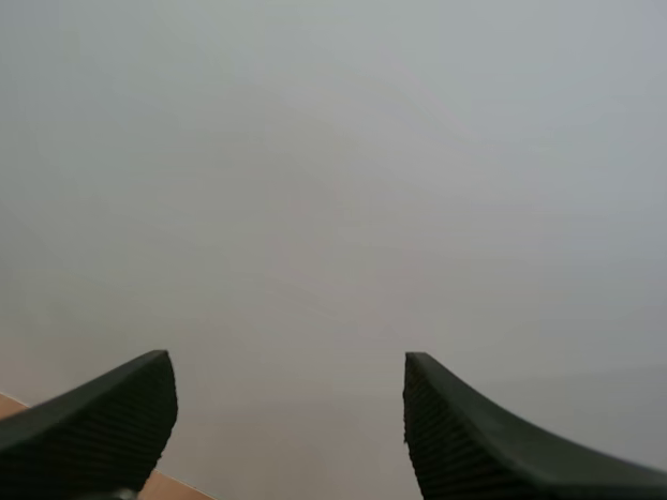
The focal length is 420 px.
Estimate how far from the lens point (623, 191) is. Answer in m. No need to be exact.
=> Looks like 0.32 metres.
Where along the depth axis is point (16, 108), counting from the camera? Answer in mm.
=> It's about 417 millimetres away.
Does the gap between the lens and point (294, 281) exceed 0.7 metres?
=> No.
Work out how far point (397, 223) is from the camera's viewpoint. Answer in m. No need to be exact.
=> Somewhere near 0.37 metres.
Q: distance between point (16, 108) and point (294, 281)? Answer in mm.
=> They're about 328 millimetres apart.
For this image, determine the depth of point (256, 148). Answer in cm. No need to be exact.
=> Somewhere near 37 centimetres.
